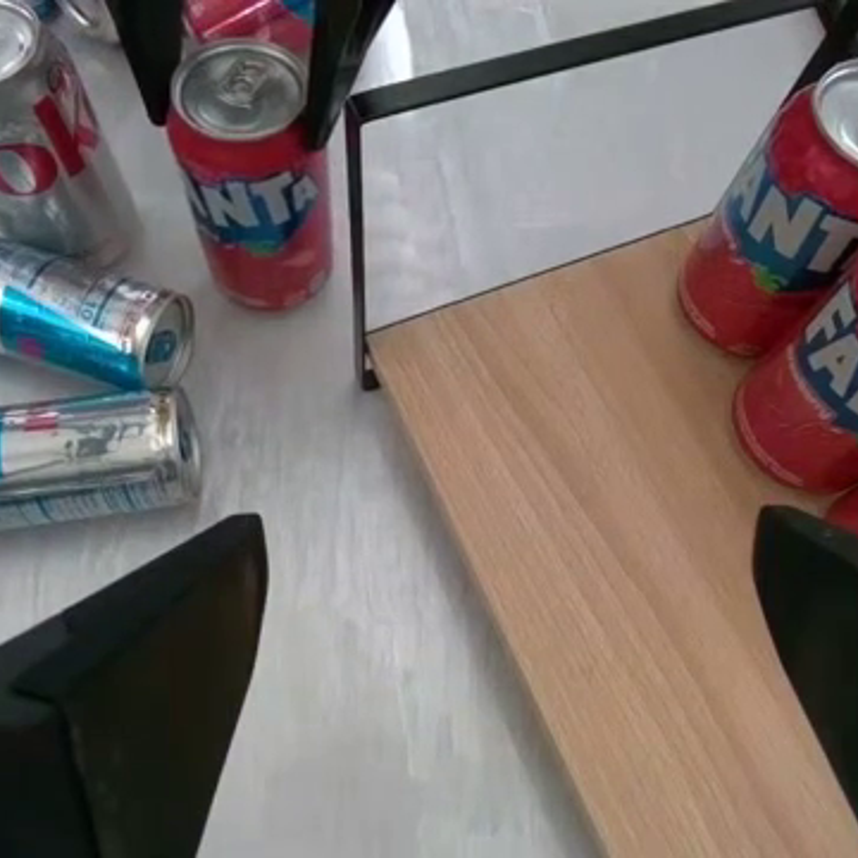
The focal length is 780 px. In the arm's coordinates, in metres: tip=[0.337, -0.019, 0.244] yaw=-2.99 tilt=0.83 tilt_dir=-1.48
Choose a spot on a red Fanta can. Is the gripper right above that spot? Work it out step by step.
Red Fanta can: pixel (253, 168)
Spot straight below the gripper: (420, 736)
Gap right in the picture ≈ -0.072 m
Gap up in the picture ≈ 0.195 m
Picture right, in the arm's axes = (cos(yaw), sin(yaw)) = (cos(-2.99), sin(-2.99)) = (-0.989, -0.151)
Picture up, in the arm's axes = (-sin(yaw), cos(yaw)) = (0.151, -0.989)
Move = gap right × picture right + gap up × picture up = -0.072 × (-0.989, -0.151) + 0.195 × (0.151, -0.989) = (0.101, -0.182) m
New position = tip + move = (0.337, -0.019) + (0.101, -0.182) = (0.438, -0.201) m
Length of the move = √(0.101² + (-0.182)²) = 0.208 m
Lined up (within 0.02 m)? 0.208 ≥ 0.02, so no
